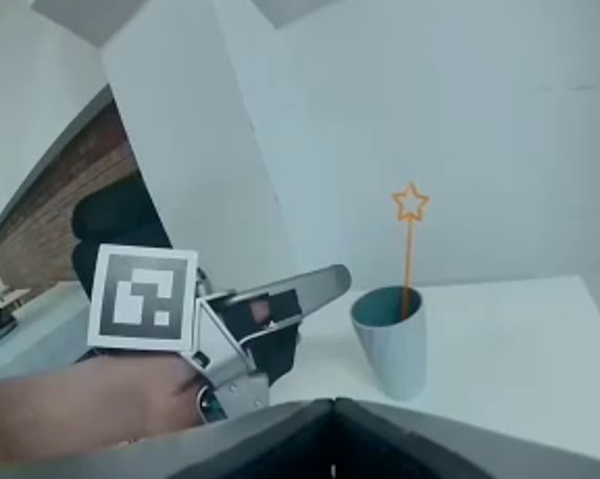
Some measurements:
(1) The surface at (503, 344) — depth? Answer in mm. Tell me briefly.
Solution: Depth: 346 millimeters.
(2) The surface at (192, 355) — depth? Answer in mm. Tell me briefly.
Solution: Depth: 185 millimeters.
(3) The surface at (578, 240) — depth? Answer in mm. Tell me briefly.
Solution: Depth: 506 millimeters.
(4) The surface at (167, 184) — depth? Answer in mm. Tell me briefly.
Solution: Depth: 741 millimeters.
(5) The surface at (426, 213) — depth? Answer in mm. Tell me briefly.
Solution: Depth: 655 millimeters.
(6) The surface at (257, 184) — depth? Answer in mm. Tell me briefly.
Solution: Depth: 609 millimeters.
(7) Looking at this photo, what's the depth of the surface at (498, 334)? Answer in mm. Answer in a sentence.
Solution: The camera is 366 millimeters from the surface at (498, 334).
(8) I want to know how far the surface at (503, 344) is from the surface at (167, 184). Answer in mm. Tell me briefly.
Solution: Approximately 754 millimeters.
